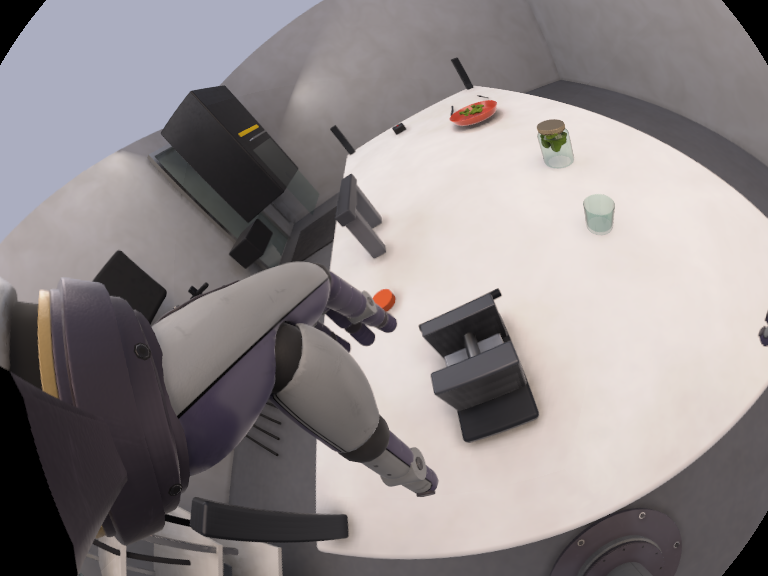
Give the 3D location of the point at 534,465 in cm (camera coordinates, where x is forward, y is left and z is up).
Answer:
(29.7, -22.7, -26.8)

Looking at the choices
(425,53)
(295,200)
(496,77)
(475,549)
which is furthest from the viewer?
(295,200)

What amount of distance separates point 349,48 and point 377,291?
364.1 cm

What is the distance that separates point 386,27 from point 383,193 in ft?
10.478

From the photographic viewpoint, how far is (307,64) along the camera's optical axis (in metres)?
2.601

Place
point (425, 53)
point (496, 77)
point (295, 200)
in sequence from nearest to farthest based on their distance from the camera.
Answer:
point (425, 53) < point (496, 77) < point (295, 200)

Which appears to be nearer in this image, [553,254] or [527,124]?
[553,254]

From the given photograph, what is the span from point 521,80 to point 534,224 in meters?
4.072

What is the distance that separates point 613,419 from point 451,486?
0.279 metres

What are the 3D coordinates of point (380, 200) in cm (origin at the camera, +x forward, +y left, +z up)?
(112.8, 1.5, 38.3)

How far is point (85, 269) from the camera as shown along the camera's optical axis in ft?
3.685

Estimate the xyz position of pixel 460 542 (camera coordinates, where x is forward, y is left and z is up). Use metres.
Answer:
(0.269, -0.119, -0.396)

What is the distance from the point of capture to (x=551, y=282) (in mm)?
467

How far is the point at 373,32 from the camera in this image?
2362mm

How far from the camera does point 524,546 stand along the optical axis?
566mm

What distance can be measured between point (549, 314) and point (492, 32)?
4.257 metres

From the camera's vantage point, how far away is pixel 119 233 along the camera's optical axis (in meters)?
1.497

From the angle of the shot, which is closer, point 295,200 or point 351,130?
point 351,130

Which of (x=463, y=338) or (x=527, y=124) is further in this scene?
(x=527, y=124)

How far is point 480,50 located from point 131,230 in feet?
15.390

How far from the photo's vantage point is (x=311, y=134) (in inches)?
131.41

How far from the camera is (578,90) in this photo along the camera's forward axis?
7.279 ft

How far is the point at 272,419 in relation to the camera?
169.9 cm
